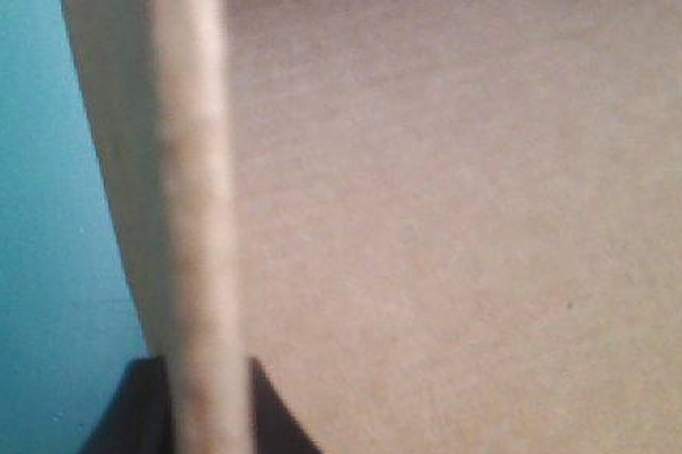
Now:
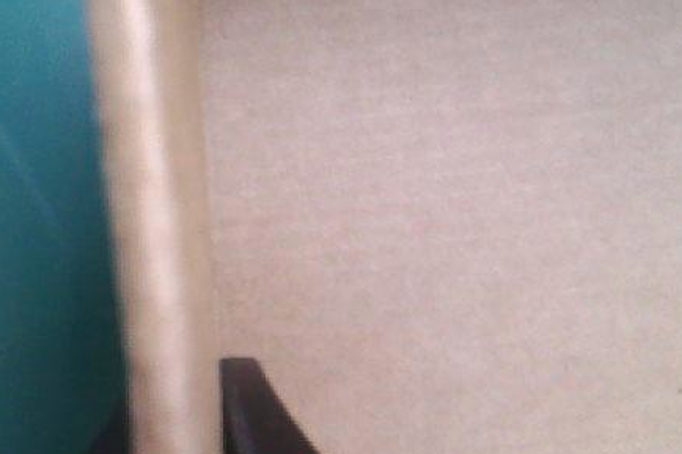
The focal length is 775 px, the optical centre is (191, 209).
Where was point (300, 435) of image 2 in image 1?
on the gripper
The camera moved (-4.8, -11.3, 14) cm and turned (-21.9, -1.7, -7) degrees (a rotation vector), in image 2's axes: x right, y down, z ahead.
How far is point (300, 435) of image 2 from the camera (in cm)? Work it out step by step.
Match in image 1: it moves with the camera, so can't triangulate
Estimated depth: about 9.2 cm
